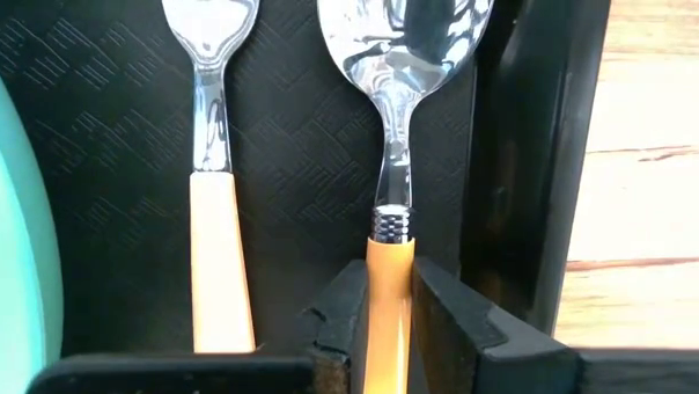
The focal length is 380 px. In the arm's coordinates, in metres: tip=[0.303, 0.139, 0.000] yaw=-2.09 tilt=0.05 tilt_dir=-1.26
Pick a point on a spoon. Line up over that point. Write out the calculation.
Spoon: pixel (402, 70)
Where the gripper would land: (392, 273)
Gap right in the image ≈ 0.000 m
Gap up in the image ≈ 0.056 m
Image right, in the arm's axes = (cos(yaw), sin(yaw)) = (cos(-2.09), sin(-2.09)) = (-0.496, -0.868)
Image up, in the arm's axes = (-sin(yaw), cos(yaw)) = (0.868, -0.496)
Move = gap right * image right + gap up * image up = 0.000 * (-0.496, -0.868) + 0.056 * (0.868, -0.496) = (0.049, -0.028) m
Target = tip + move = (0.303, 0.139) + (0.049, -0.028) = (0.352, 0.111) m
Length of the move = sqrt(0.049^2 + (-0.028)^2) = 0.056 m
Lined up before moving (within 0.02 m)? 0.056 >= 0.02, so no
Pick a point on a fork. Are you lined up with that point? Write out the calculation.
Fork: pixel (211, 174)
Where the gripper would land: (392, 273)
Gap right in the image ≈ -0.048 m
Gap up in the image ≈ 0.030 m
Image right, in the arm's axes = (cos(yaw), sin(yaw)) = (cos(-2.09), sin(-2.09)) = (-0.496, -0.868)
Image up, in the arm's axes = (-sin(yaw), cos(yaw)) = (0.868, -0.496)
Move = gap right * image right + gap up * image up = -0.048 * (-0.496, -0.868) + 0.030 * (0.868, -0.496) = (0.050, 0.027) m
Target = tip + move = (0.303, 0.139) + (0.050, 0.027) = (0.353, 0.166) m
Length of the move = sqrt(0.050^2 + 0.027^2) = 0.057 m
Lined up (within 0.02 m)? 0.057 >= 0.02, so no
